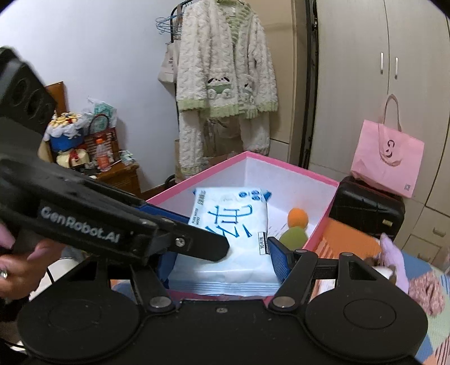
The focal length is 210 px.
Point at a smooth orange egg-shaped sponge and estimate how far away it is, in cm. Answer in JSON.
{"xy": [297, 217], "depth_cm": 37.6}
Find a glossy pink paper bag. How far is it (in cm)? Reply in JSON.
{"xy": [388, 156], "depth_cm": 66.6}
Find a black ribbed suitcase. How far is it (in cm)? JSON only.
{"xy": [372, 210], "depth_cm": 70.5}
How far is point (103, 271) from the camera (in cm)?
7.1
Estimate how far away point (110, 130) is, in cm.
110.1
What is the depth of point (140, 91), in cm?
122.4
